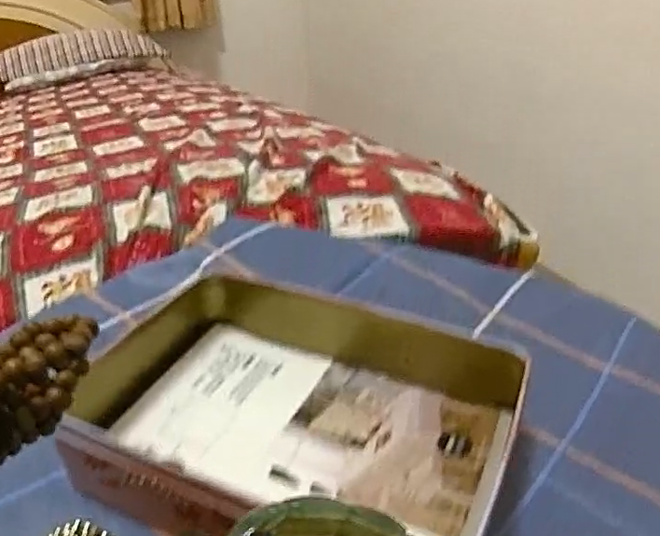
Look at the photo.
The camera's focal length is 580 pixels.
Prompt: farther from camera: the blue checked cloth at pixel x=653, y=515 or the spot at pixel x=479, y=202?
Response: the spot at pixel x=479, y=202

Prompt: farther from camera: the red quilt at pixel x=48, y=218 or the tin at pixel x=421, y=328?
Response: the red quilt

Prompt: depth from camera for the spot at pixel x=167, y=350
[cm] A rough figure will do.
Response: around 32 cm

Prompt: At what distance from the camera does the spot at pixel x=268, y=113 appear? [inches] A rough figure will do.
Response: around 41 in

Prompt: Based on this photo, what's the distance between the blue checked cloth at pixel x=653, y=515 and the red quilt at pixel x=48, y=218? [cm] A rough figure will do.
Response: around 55 cm

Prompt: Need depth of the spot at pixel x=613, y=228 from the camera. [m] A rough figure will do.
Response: around 1.34 m

